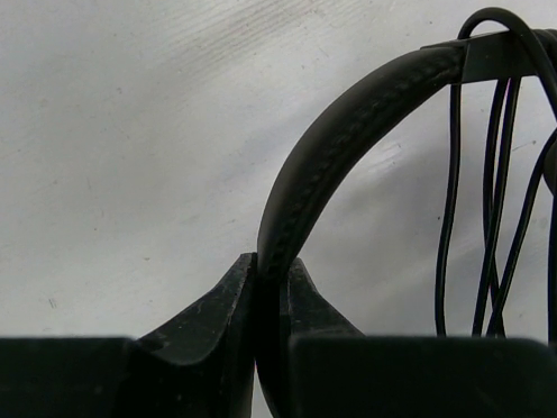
> What's the distance from my viewpoint to the spot at (186,298), in metres?
0.281
> Point to the padded headband.
(330,134)
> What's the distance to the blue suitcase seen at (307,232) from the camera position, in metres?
not in this picture
> Report the depth value at the spot at (426,114). (in metres)
0.258
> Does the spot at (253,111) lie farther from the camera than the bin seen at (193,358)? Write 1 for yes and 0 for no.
not found
